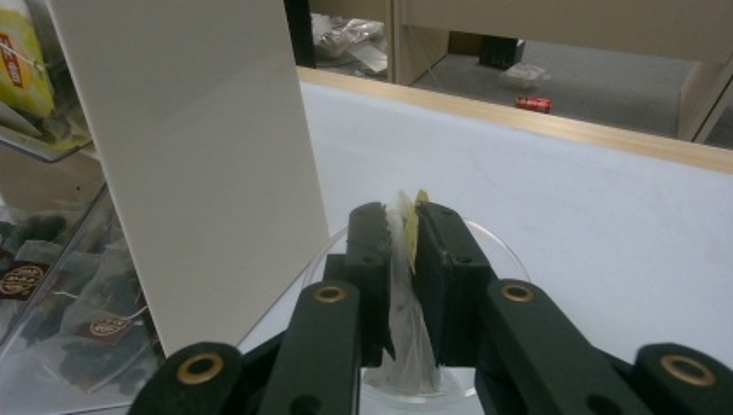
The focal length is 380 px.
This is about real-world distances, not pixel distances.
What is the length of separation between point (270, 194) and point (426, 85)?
5.767ft

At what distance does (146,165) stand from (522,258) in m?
0.210

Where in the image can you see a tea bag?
[405, 286]

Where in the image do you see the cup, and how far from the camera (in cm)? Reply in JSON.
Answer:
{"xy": [498, 248], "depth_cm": 24.2}

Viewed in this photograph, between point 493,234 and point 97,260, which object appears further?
point 493,234

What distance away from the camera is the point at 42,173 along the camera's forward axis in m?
0.209

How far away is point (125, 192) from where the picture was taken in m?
0.125

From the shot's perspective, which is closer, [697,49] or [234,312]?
[234,312]

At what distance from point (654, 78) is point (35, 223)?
7.219 feet

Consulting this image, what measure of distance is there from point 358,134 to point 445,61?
184.5 cm

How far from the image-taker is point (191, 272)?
160mm

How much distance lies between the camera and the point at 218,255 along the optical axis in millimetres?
171

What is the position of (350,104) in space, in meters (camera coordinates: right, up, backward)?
(-0.017, 0.108, -0.397)

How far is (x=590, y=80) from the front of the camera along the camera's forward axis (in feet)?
5.694

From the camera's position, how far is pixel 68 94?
0.112 metres

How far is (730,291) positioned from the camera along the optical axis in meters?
0.210

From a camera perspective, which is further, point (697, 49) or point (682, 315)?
point (697, 49)

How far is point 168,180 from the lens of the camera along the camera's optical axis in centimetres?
13.8

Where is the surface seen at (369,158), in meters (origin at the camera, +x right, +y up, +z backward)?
(0.003, 0.042, -0.325)
